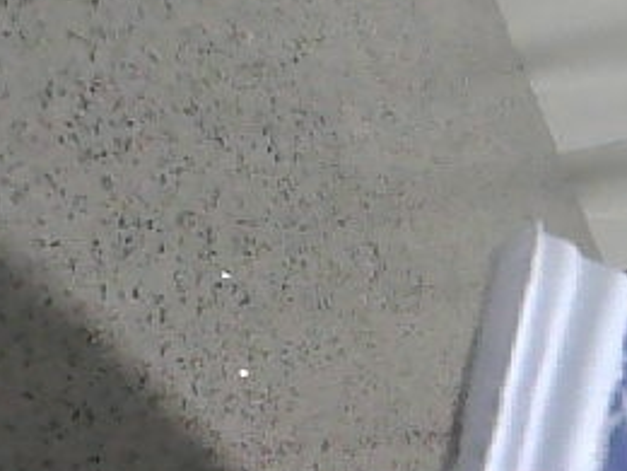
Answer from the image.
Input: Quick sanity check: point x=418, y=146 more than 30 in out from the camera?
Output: Nope
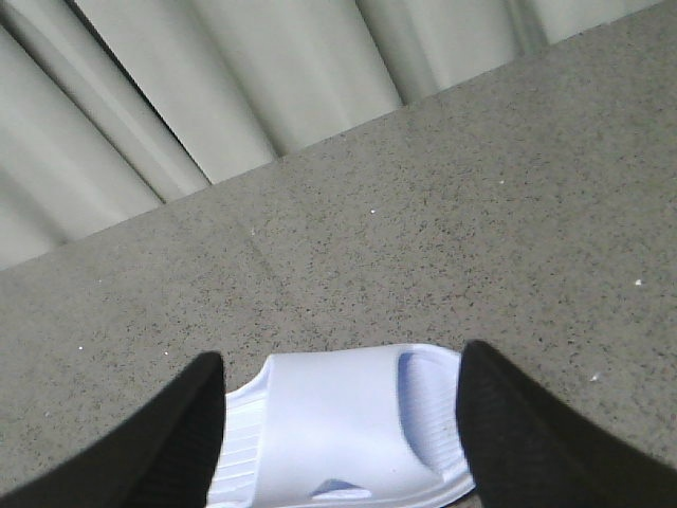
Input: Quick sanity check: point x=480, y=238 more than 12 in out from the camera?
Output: Yep
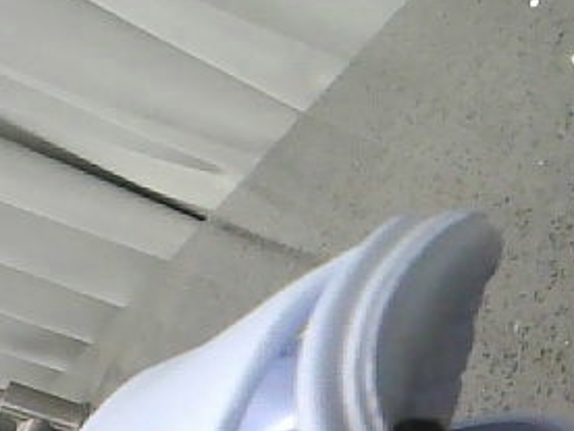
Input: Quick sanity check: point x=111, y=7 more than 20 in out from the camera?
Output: Yep
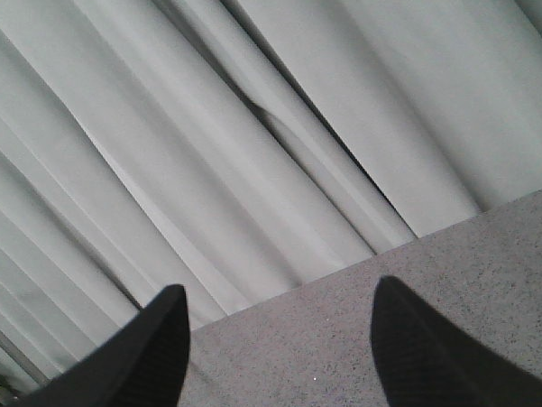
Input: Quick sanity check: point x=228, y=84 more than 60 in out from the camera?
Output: Nope
